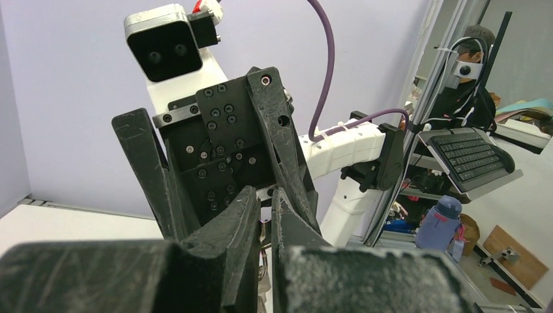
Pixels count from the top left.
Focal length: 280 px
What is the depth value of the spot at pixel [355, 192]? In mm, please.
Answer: 502 mm
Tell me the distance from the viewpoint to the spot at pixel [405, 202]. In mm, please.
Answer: 1379 mm
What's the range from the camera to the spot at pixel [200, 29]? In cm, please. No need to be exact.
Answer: 20 cm
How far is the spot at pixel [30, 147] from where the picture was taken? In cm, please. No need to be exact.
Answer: 76 cm
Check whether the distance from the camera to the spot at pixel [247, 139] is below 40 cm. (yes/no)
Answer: Yes
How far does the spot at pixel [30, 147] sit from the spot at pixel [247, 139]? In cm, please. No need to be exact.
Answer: 86 cm
